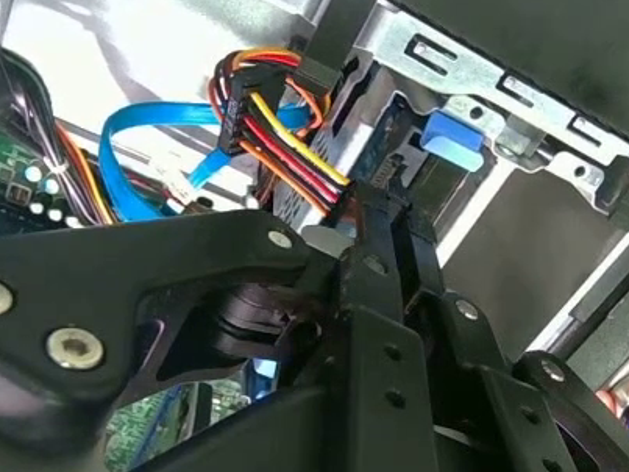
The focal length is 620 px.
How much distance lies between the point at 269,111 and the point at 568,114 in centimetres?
7.6

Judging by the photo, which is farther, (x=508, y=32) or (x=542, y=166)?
(x=542, y=166)

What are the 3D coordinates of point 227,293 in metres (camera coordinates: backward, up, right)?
(-0.109, -0.010, -0.015)

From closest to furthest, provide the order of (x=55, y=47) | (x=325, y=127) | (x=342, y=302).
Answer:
(x=342, y=302) → (x=325, y=127) → (x=55, y=47)

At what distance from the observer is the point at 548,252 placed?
228mm

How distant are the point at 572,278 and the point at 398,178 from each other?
7.2cm

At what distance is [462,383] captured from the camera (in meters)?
0.107

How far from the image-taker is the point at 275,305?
112 mm

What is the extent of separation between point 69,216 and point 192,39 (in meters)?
0.108

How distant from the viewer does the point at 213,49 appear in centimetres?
30.6

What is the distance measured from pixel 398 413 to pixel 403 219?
7.9 centimetres

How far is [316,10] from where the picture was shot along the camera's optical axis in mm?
137

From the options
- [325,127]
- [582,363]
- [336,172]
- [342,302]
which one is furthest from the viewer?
[325,127]

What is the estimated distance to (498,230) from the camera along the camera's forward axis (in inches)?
10.77

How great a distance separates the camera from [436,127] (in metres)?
0.161

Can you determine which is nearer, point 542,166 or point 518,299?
point 542,166

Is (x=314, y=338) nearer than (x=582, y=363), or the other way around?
(x=314, y=338)

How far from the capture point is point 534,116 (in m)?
0.150

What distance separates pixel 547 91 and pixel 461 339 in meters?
0.068

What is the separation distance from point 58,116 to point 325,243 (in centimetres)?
23.7

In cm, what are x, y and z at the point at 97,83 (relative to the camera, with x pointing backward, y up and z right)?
(-31.2, 7.5, -10.7)

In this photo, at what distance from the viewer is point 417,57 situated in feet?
0.467

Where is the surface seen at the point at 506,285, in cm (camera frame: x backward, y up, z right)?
(-24.9, -2.0, 7.8)
